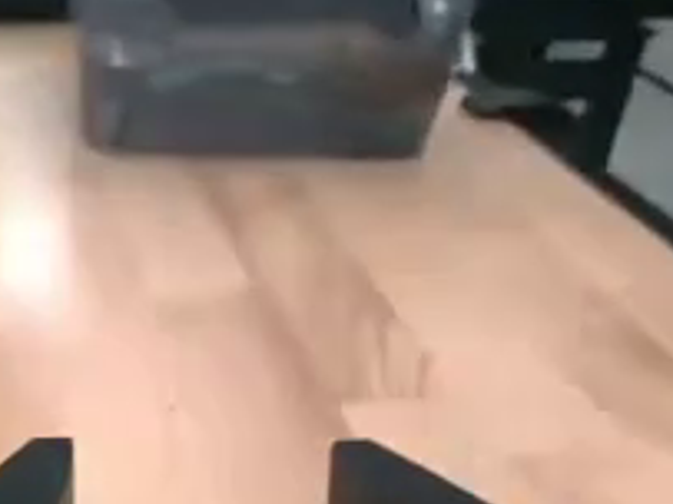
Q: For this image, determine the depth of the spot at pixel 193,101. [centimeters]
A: 52.3 centimeters
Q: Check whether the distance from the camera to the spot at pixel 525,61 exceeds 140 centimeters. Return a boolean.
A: False
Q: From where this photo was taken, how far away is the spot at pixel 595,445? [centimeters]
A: 37.4 centimeters
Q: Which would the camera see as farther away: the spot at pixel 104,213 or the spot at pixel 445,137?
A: The spot at pixel 445,137
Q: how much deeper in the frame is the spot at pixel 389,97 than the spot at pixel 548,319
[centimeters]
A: 10.5 centimeters
